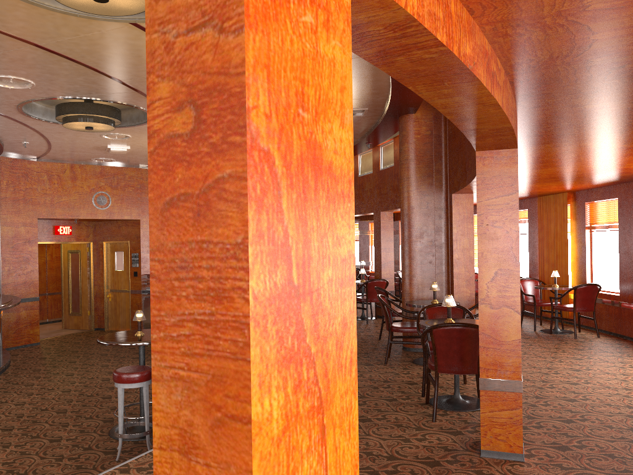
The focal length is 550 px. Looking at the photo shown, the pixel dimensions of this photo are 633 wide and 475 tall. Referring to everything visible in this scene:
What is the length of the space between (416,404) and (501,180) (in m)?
2.27

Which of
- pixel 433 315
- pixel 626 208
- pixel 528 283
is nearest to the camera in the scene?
pixel 433 315

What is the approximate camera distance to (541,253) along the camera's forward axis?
33.1 feet

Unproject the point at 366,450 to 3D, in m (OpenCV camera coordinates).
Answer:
(0.35, 1.43, 3.83)

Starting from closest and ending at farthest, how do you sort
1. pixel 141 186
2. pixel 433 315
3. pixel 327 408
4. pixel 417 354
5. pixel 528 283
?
pixel 327 408, pixel 433 315, pixel 417 354, pixel 528 283, pixel 141 186

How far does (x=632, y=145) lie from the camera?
4.70 metres

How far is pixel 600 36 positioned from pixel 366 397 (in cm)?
378

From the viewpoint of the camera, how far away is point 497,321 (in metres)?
3.64

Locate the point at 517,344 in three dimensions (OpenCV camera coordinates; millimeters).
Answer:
(1318, 651, 3603)

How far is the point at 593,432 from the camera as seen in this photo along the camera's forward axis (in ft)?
13.5

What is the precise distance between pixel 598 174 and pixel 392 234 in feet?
14.4

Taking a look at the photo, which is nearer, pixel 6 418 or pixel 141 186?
pixel 6 418

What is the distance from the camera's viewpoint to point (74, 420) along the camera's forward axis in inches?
232

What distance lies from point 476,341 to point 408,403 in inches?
39.4

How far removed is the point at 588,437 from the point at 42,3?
505 cm

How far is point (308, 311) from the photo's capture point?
1.05 m

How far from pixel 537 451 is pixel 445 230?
3833 mm

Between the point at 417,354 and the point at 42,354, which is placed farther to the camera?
the point at 42,354

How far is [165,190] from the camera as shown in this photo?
104 centimetres

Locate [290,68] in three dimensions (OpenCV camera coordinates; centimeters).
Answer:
(-5, -33, 101)

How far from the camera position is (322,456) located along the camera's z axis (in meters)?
1.08

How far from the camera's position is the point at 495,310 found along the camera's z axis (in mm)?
3647

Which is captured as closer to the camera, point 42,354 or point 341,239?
point 341,239
